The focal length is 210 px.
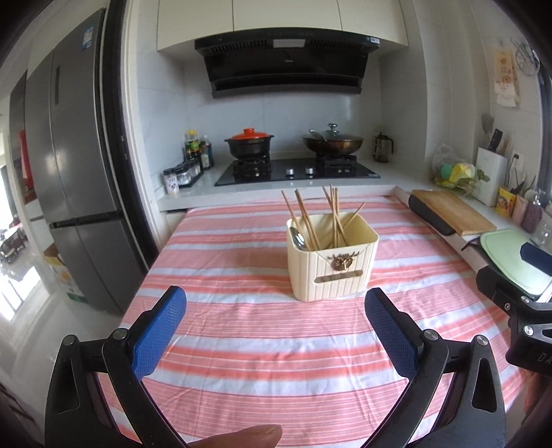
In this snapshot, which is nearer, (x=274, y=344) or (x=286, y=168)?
(x=274, y=344)

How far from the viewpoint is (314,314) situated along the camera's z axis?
0.366 meters

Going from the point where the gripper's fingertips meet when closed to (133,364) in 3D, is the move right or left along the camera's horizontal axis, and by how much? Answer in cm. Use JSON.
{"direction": "left", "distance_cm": 5.1}

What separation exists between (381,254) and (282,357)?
1.153ft

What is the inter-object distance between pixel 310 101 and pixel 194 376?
1.370 meters

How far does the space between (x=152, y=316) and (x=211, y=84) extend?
1248mm

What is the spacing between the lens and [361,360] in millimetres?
271

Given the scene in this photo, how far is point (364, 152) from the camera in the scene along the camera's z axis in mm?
1262

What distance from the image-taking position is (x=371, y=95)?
1074mm

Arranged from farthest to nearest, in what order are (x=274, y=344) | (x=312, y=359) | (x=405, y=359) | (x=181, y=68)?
(x=181, y=68)
(x=274, y=344)
(x=312, y=359)
(x=405, y=359)

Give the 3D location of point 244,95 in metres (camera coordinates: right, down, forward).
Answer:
(-0.178, -0.798, 1.099)

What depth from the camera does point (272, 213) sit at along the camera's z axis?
733 mm

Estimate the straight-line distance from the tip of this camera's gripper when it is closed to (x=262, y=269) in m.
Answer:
0.359

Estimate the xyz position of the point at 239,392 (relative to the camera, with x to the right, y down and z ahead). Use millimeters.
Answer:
(-50, 242, 242)

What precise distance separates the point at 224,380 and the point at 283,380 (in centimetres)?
9.1

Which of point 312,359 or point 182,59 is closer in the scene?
point 312,359

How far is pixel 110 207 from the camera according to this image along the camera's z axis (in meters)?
0.745

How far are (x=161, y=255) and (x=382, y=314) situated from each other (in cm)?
59.5

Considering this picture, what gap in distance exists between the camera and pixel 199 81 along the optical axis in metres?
1.028

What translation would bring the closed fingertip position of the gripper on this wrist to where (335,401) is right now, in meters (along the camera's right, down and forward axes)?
(0.088, 0.210, 0.087)

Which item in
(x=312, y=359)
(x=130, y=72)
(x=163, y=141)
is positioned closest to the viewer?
(x=312, y=359)

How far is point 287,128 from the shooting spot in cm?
120.4

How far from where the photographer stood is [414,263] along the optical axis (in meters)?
0.446

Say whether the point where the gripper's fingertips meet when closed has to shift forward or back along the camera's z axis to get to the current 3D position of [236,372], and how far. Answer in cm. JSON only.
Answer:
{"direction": "forward", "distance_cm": 14.2}

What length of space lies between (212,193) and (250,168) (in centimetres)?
26.9

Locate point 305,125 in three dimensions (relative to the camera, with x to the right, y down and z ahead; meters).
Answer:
(0.192, -0.634, 1.194)

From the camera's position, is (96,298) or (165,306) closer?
(165,306)
